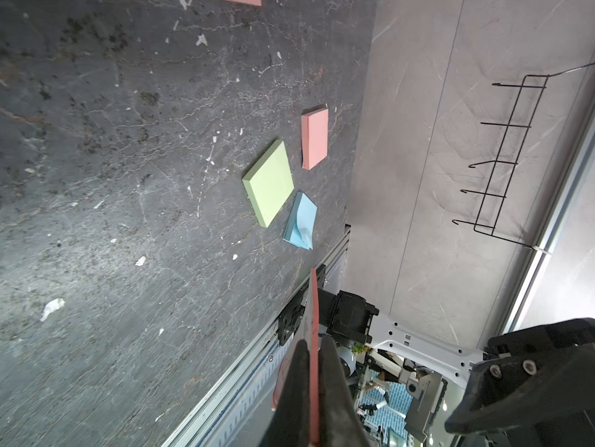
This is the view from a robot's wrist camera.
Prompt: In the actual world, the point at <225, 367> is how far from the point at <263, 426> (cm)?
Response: Approx. 25.5 centimetres

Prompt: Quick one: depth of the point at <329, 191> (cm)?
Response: Approx. 54.2 centimetres

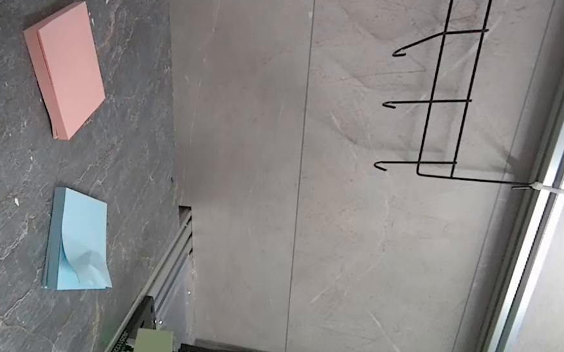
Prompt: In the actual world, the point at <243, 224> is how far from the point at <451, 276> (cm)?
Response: Approx. 31.2 centimetres

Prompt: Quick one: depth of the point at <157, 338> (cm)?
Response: Approx. 10.6 centimetres

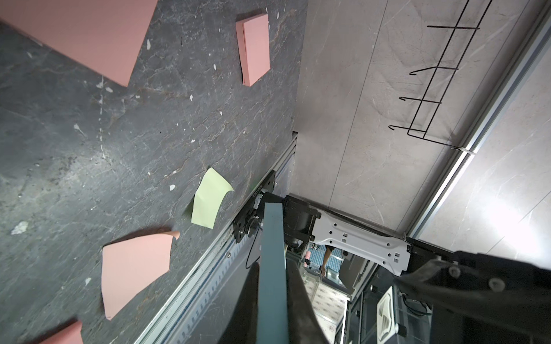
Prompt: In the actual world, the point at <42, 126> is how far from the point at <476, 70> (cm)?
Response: Approx. 72.1 centimetres

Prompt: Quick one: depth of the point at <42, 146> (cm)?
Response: Approx. 11.5 centimetres

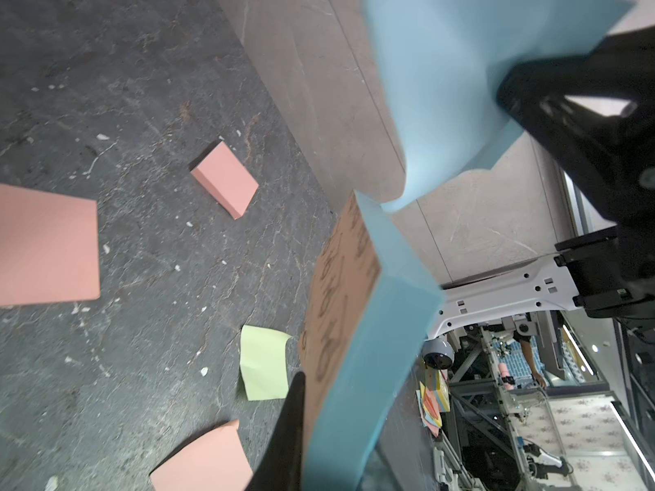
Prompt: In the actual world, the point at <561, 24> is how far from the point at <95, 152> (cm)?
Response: Approx. 31.7 centimetres

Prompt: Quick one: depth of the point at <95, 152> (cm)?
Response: Approx. 23.8 centimetres

